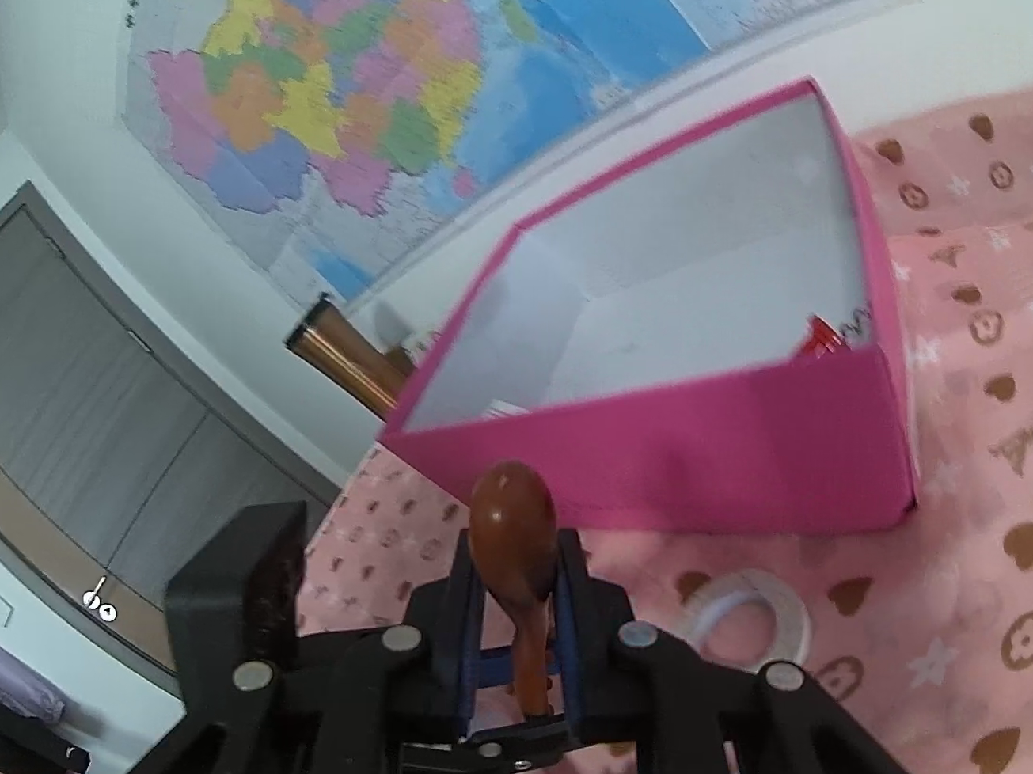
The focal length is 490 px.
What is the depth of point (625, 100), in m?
0.31
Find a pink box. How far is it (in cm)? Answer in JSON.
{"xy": [624, 343], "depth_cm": 37.2}
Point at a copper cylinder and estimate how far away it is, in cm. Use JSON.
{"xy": [326, 339], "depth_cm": 56.5}
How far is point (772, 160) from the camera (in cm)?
26.0
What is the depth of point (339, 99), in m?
0.40
